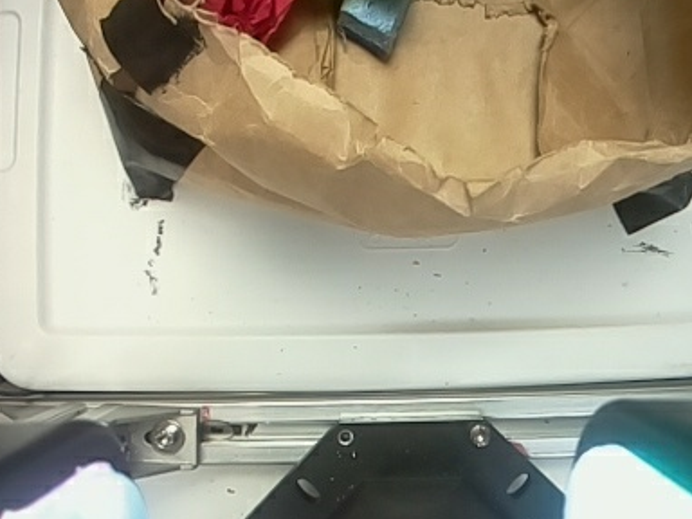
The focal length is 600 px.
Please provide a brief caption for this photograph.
Open paper bag on a white surface

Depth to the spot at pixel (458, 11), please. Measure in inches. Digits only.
11.4

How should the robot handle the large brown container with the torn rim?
It should be handled gently, as its thin, creased sides could tear further.

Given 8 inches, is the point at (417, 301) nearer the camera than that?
No

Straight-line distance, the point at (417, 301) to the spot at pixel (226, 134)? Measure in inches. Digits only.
5.4

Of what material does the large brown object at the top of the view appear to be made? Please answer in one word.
Paper

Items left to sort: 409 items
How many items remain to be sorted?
There are 409 items left to sort.

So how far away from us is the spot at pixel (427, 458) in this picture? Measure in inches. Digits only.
10.4

